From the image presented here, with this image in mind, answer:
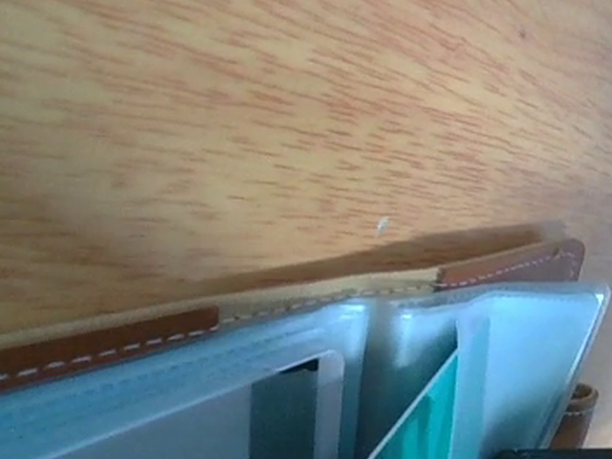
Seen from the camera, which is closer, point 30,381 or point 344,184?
point 30,381

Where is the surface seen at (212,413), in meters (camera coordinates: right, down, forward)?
(-0.011, 0.022, 0.083)

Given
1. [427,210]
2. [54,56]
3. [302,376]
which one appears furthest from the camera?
[427,210]

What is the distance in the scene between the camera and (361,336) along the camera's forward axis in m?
0.104

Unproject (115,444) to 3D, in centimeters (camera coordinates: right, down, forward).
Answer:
(-2.0, 2.3, 7.4)

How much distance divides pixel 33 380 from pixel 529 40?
10.6 centimetres

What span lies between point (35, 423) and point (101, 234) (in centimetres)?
2.2

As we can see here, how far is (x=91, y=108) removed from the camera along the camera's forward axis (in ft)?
0.249

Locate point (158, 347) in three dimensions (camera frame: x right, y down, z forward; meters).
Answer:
(-0.018, 0.015, 0.085)

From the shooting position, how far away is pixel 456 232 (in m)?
0.129

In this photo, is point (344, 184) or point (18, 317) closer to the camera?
point (18, 317)

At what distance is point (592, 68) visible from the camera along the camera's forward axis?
15.1 cm

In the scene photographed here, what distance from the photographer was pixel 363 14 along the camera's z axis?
0.327 ft

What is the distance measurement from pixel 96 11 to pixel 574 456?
126 millimetres

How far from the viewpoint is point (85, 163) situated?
0.252 ft

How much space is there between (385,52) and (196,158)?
0.120 ft

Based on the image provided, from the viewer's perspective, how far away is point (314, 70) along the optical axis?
9.6 cm

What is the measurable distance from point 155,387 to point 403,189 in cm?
5.6

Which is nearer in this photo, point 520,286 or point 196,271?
point 196,271

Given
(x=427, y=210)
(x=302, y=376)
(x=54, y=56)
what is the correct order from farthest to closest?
(x=427, y=210) → (x=302, y=376) → (x=54, y=56)

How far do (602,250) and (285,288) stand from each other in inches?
4.48

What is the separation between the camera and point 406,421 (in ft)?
0.355

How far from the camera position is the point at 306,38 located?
94 millimetres
